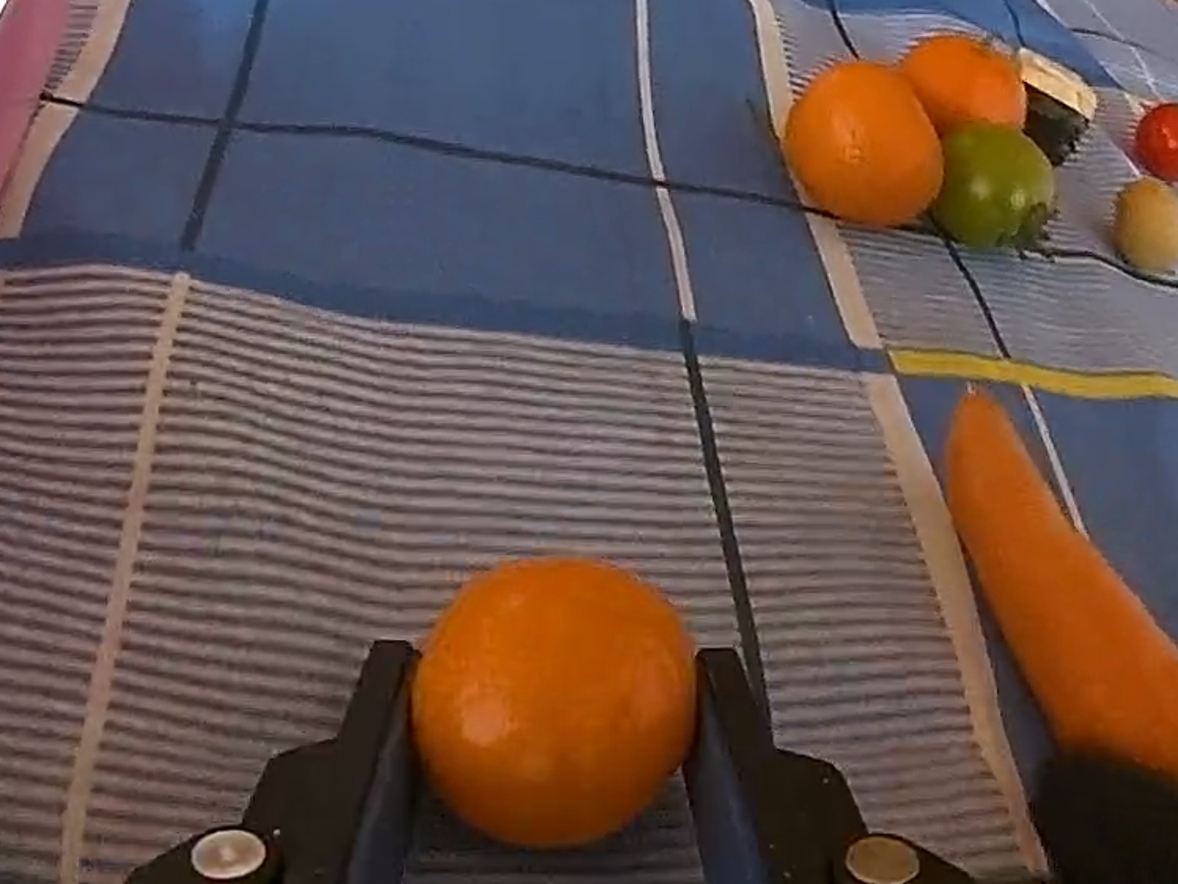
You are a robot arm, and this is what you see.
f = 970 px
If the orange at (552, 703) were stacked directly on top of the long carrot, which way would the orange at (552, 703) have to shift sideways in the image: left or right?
right

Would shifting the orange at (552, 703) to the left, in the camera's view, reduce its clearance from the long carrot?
no

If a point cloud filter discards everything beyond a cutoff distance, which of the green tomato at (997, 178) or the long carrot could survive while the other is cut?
the long carrot

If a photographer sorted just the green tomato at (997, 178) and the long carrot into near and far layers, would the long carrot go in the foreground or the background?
the foreground

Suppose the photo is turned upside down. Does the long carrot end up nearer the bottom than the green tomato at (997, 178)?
no

